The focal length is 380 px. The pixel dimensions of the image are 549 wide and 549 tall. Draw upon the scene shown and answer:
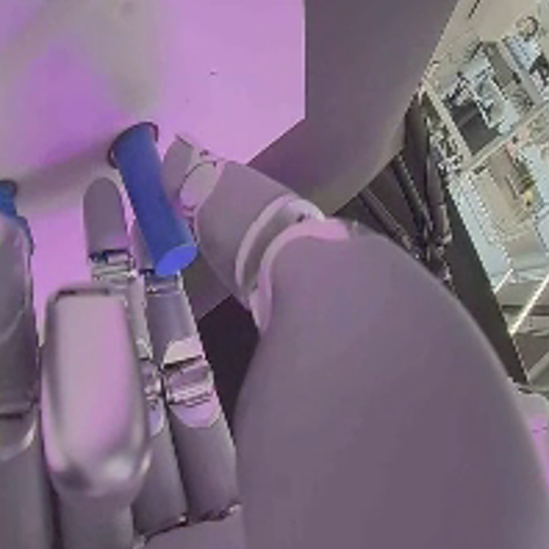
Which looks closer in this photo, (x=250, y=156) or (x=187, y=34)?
(x=187, y=34)

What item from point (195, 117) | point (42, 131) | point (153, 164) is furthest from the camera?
point (195, 117)

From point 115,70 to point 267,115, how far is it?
108mm

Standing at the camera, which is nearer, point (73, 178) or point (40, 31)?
point (40, 31)

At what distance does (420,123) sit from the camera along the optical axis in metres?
0.593

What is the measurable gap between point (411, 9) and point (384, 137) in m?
0.239

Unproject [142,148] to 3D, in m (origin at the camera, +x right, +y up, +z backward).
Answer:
(-0.046, 0.036, -0.123)

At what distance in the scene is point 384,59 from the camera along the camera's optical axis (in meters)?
0.242

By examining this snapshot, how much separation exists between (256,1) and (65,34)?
0.069 meters

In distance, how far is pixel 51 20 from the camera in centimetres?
7.4

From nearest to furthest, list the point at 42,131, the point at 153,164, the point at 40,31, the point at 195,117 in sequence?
the point at 40,31, the point at 42,131, the point at 153,164, the point at 195,117

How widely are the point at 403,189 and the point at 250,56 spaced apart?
64.0 centimetres

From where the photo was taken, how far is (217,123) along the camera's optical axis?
0.170 metres

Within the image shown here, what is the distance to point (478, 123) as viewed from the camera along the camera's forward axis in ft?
10.305

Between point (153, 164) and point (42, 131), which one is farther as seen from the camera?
point (153, 164)

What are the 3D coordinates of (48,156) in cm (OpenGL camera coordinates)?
(-7.4, 3.2, -10.7)

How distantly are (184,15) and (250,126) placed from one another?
91mm

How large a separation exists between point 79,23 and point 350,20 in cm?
13.9

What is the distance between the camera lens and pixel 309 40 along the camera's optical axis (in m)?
0.164

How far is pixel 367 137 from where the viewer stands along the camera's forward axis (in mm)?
383

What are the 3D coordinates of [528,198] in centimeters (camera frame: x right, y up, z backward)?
(233.4, 57.9, -299.1)

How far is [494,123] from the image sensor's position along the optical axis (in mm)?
3068

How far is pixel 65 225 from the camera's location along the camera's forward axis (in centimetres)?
14.5
